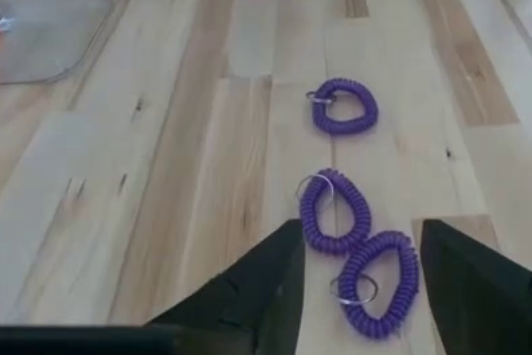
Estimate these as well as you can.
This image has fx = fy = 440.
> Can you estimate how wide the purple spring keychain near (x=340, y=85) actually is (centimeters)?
Somewhere near 4.6 cm.
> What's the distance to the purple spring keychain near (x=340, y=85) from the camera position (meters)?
0.326 m, roughly.
